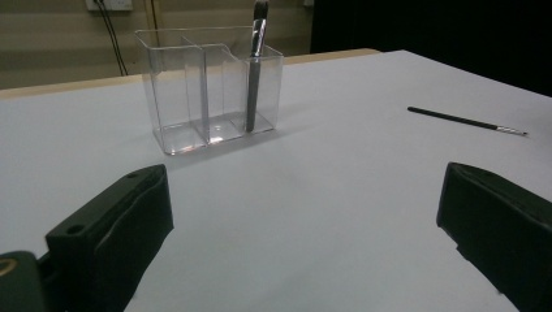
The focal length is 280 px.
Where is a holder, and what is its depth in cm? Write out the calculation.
Location: (208, 91)
Edges: (205, 28), (224, 141)
Apparent size = sqrt((224 - 205)^2 + (141 - 28)^2) = 115 px
Real size: about 11.5 cm
Depth = focal length * real size / apparent size = 280 * 11.5 / 115 = 28.0 cm
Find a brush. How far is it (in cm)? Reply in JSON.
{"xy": [466, 121], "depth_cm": 38.3}
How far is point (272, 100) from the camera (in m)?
0.303
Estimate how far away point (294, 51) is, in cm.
191.3
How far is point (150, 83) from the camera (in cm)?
23.5
